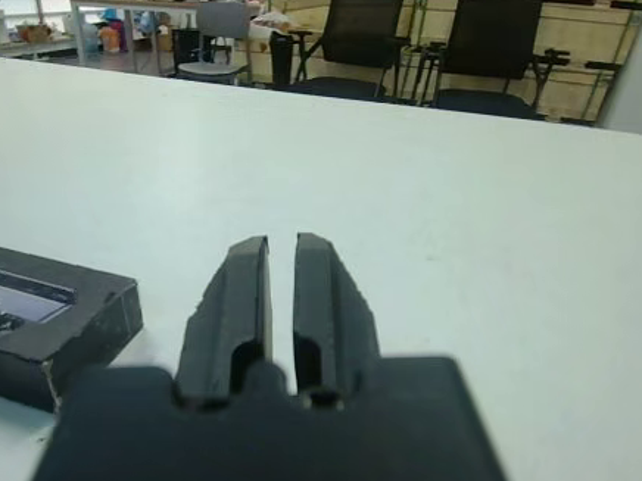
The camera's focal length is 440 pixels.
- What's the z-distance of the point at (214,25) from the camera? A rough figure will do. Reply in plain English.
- The point at (214,25) sits about 3194 millimetres away.
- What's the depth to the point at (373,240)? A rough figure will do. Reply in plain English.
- About 293 millimetres.
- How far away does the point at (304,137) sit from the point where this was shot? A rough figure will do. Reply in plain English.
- About 510 millimetres from the camera.
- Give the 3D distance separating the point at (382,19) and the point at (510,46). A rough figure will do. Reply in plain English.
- Roughly 765 millimetres in a straight line.
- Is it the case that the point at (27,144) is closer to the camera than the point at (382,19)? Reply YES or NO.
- YES.
